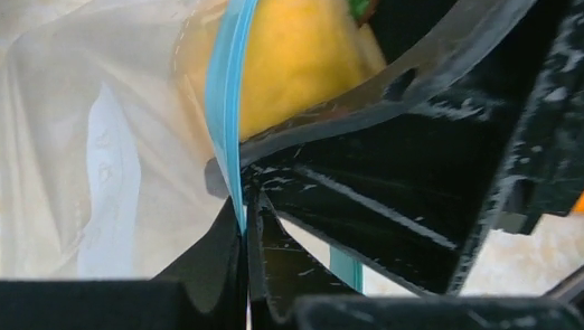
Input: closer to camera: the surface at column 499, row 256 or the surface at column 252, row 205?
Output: surface at column 252, row 205
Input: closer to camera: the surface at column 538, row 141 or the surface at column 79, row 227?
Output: surface at column 538, row 141
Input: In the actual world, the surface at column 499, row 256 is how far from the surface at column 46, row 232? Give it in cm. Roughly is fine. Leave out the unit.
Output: 34
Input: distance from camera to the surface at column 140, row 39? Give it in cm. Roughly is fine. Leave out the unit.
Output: 33
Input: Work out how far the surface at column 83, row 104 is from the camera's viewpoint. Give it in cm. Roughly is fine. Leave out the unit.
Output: 32
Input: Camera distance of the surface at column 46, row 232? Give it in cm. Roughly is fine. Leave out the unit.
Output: 30
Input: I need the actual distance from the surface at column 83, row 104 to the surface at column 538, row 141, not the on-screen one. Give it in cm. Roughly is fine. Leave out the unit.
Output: 30
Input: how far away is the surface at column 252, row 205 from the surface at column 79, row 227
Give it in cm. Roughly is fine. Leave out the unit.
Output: 22
